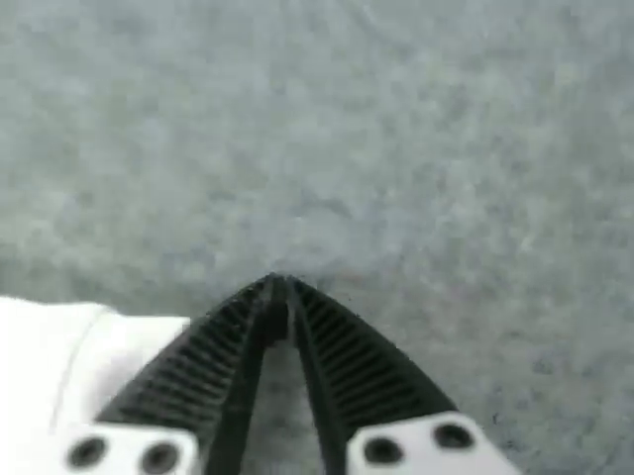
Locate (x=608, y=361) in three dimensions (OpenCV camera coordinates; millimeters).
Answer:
(82, 36, 124)

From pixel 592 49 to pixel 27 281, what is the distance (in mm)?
159

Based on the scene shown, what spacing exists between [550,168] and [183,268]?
3.94 inches

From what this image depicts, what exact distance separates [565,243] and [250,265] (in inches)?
3.33

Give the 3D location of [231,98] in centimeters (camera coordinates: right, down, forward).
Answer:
(-2.0, -3.4, 11.5)

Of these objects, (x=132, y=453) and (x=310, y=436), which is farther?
(x=310, y=436)

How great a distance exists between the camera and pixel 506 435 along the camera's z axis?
0.409ft

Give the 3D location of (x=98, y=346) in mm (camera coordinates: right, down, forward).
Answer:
(-53, 29, 112)

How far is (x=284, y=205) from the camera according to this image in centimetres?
11.8

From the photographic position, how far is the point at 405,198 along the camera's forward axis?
0.119 metres

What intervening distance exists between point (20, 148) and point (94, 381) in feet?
0.200

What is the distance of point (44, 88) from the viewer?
0.113 meters

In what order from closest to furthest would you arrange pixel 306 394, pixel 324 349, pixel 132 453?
pixel 132 453, pixel 324 349, pixel 306 394

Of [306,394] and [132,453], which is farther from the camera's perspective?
[306,394]

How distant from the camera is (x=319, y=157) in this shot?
0.117 metres

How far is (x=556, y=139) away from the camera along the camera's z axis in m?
0.120

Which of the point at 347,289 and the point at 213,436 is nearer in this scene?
the point at 213,436

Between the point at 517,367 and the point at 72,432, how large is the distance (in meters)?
0.107

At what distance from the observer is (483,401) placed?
4.87 inches

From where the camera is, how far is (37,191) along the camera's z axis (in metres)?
0.115

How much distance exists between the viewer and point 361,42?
116 millimetres

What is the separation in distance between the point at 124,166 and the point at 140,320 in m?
0.039

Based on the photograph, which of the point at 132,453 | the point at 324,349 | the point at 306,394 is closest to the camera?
the point at 132,453
